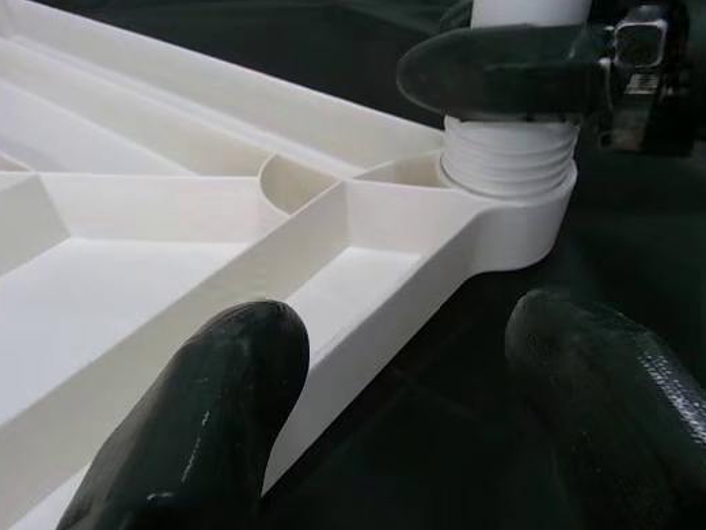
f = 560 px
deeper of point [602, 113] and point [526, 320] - point [602, 113]
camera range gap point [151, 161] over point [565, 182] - 0.063m
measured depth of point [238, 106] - 0.271m
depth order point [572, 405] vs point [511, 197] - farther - point [511, 197]
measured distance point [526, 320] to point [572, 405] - 0.020m
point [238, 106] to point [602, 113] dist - 0.171m
